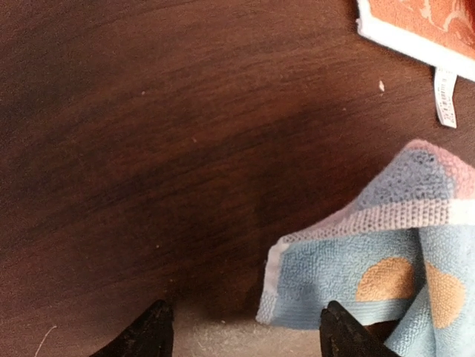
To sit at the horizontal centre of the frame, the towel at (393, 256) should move left.
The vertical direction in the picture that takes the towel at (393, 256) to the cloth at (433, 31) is up.
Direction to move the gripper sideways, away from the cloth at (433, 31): left.
